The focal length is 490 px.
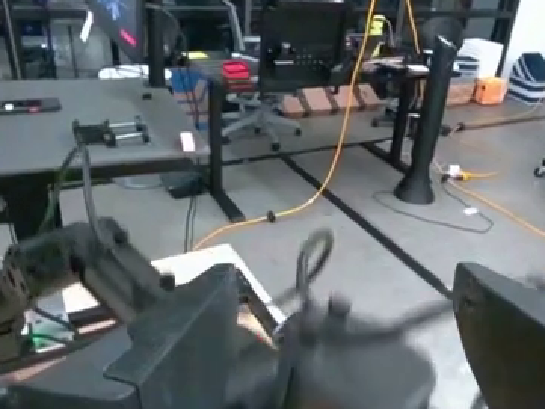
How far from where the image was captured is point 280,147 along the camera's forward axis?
3624 millimetres

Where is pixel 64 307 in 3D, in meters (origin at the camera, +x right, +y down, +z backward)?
(-0.331, 0.164, -0.806)

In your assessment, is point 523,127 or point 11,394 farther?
point 523,127

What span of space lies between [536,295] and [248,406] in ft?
0.76

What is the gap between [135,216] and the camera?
273.0cm

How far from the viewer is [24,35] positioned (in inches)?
128.11

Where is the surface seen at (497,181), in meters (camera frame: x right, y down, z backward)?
(1.589, -0.160, -3.352)

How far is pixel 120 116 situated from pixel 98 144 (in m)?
0.18

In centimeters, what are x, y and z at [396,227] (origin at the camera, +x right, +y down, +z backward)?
(71.5, 12.9, -278.0)

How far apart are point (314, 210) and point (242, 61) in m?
0.95

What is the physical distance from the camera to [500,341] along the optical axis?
8.3 cm

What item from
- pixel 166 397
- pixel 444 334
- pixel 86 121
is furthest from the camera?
pixel 444 334

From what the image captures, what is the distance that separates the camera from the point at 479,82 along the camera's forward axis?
4819 mm

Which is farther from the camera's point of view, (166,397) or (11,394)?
(166,397)

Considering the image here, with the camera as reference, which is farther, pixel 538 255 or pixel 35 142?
pixel 538 255

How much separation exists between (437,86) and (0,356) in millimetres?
2565

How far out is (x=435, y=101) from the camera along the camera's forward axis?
2.77m

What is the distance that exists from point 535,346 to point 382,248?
2586mm

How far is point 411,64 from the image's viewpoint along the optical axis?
2943mm

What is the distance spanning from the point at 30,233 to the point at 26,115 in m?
0.31

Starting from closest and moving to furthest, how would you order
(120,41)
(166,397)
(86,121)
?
(166,397) → (120,41) → (86,121)

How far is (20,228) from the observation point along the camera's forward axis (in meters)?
1.06

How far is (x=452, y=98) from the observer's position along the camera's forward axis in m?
4.80
